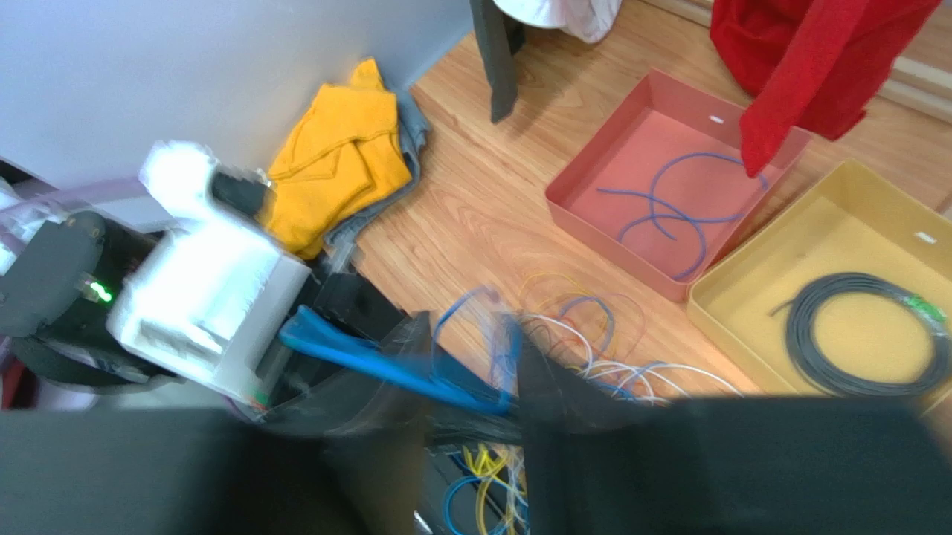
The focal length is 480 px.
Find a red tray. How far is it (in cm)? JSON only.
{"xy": [672, 121], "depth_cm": 57.8}
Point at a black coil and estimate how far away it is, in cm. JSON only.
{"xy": [841, 383], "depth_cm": 41.6}
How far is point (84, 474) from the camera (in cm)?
3.2
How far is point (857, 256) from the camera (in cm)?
46.3
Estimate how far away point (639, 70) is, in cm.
62.2
